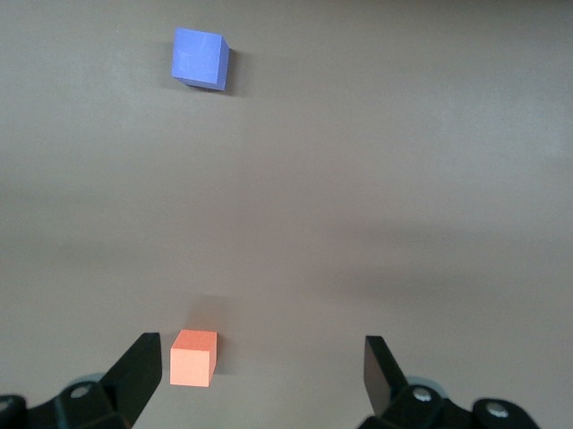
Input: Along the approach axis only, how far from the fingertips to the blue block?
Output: Approx. 30.7 centimeters.
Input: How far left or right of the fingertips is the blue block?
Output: Roughly 10.0 centimeters to the left for the blue block.
